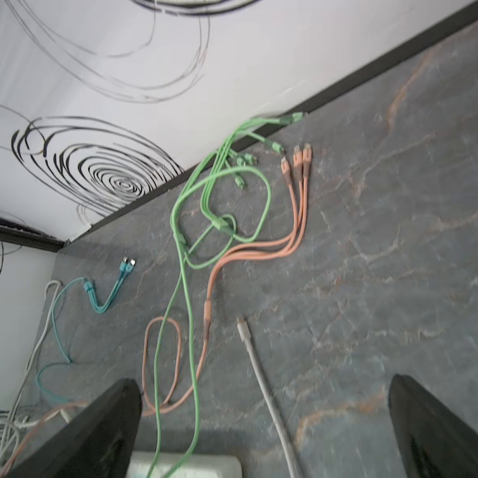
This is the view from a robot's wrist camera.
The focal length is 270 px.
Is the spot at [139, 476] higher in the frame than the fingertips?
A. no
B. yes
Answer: A
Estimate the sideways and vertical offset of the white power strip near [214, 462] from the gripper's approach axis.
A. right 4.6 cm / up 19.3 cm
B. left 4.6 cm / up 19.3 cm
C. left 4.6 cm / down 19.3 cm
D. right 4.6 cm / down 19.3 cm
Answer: C
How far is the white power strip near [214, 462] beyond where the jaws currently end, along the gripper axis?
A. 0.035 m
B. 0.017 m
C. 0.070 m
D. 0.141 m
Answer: C
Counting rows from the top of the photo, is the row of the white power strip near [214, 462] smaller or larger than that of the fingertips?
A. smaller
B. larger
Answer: B
